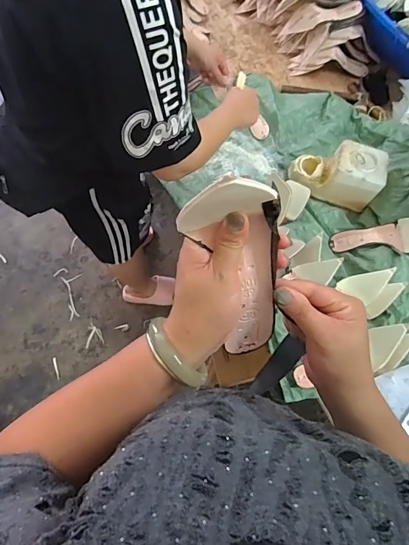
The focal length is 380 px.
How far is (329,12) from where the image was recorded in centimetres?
107.7

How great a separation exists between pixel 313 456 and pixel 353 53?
1.239 m

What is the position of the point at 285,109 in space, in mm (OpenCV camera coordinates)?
(226, -457, 1055)

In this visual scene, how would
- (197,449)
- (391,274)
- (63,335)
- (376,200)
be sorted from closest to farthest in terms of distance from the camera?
(197,449)
(391,274)
(376,200)
(63,335)

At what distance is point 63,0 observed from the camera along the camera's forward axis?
0.461 meters

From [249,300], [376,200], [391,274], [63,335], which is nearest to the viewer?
[249,300]

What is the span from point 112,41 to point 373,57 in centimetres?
100.1

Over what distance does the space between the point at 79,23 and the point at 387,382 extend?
2.556 feet

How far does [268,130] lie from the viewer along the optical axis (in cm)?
103.8

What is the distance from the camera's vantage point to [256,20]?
1.263 m

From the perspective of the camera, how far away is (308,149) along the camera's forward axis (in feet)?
3.355

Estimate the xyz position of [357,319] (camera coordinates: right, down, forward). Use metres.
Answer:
(0.134, 0.040, 0.340)

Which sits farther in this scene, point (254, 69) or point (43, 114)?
point (254, 69)

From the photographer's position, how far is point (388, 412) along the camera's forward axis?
36.8cm

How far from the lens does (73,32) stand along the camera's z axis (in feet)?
1.572

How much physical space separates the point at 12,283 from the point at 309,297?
1.565 meters

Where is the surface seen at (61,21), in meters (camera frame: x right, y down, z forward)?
(-0.184, -0.325, 0.474)

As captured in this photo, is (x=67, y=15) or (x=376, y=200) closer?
(x=67, y=15)

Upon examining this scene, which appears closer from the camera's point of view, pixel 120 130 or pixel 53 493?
pixel 53 493

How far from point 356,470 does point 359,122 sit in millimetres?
980

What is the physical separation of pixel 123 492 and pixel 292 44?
4.264 ft

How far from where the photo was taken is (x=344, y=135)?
1.041 m

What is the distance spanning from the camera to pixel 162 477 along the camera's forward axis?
0.234m
